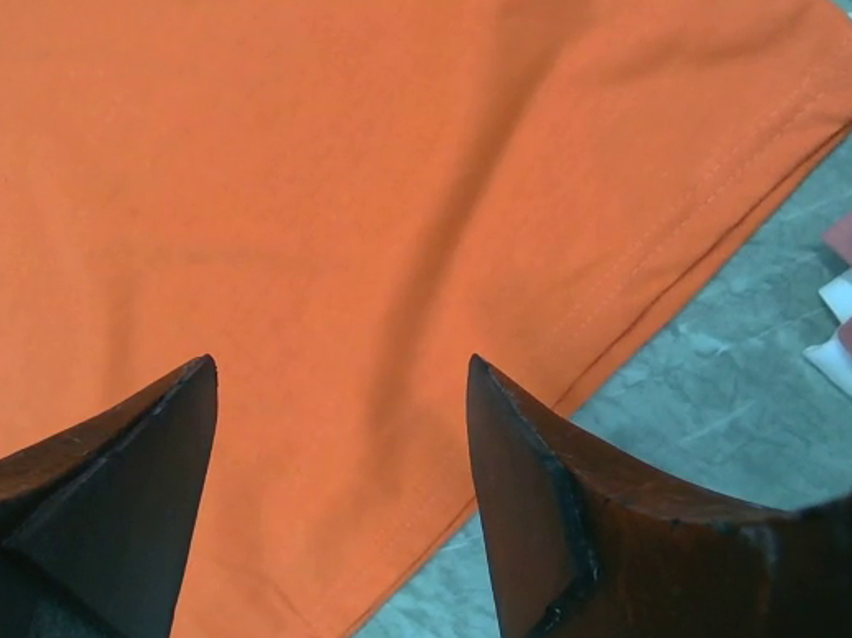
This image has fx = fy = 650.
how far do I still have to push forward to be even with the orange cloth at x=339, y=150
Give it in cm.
About 12.0 cm.

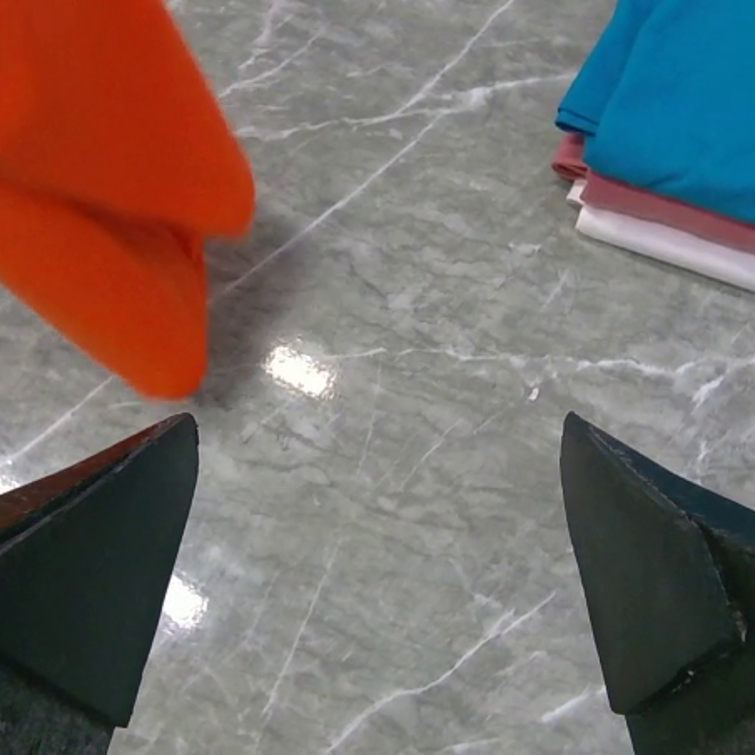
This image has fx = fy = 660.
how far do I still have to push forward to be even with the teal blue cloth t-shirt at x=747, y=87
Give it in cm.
About 21.9 cm.

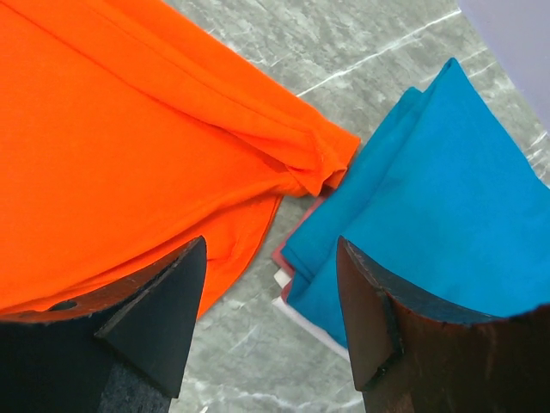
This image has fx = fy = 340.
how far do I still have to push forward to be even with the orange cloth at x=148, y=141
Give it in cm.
About 10.9 cm.

